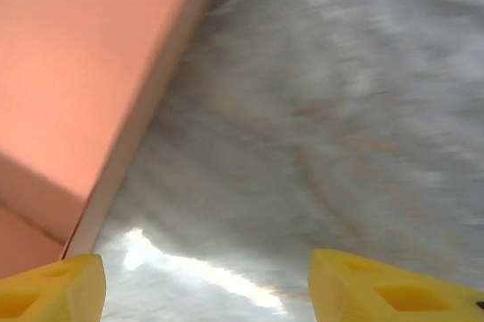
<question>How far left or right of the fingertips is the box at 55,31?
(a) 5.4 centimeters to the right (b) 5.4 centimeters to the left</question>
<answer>(b)</answer>
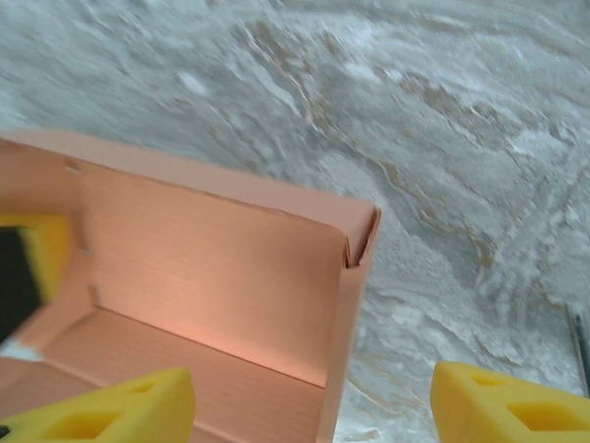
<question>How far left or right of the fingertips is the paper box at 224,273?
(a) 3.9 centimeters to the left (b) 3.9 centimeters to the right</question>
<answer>(a)</answer>
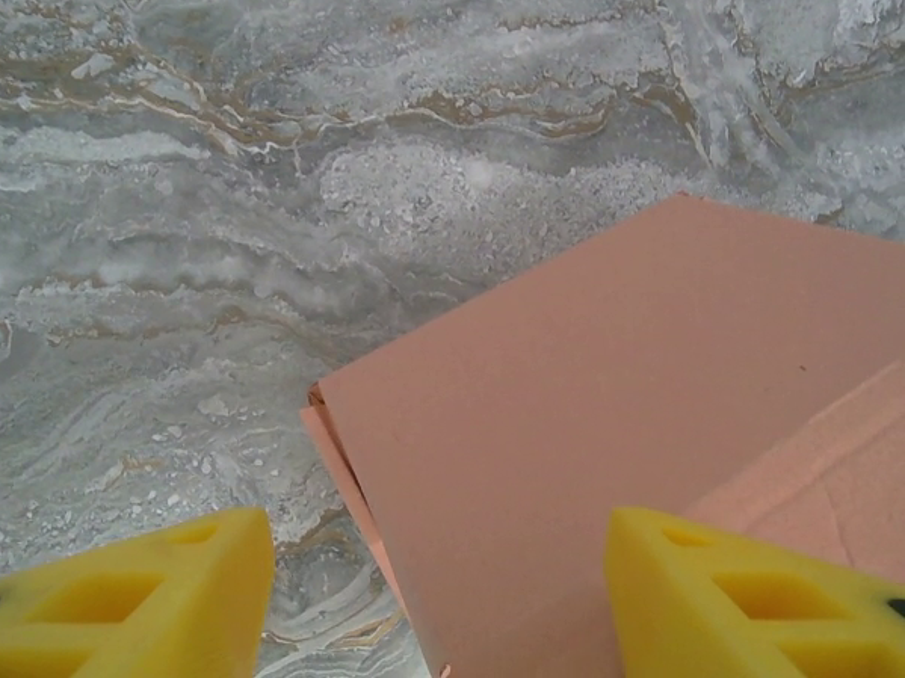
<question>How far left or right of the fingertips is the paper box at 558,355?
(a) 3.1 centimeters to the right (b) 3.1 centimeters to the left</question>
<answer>(a)</answer>
